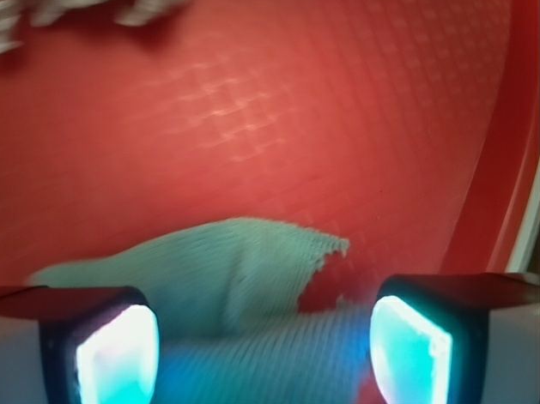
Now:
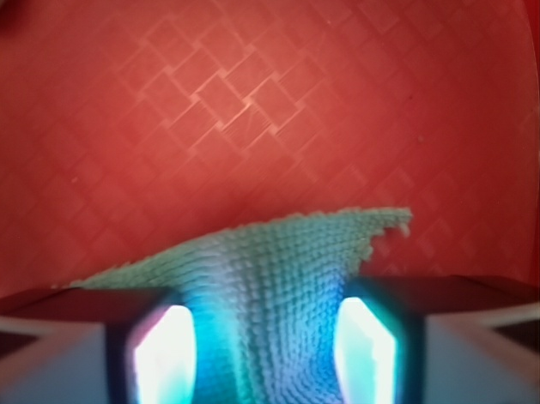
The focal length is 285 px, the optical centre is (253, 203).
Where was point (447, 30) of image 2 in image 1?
[413, 156]
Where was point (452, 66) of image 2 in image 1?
[407, 178]
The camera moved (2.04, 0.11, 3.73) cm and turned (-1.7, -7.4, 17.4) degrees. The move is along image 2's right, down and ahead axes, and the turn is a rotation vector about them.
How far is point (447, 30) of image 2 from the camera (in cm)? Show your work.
Match in image 1: (413, 156)
Lens distortion: too large to triangulate
Depth ~ 6.6 cm
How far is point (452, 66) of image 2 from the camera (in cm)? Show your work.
Match in image 1: (407, 178)
Lens distortion: too large to triangulate
Depth ~ 6.7 cm
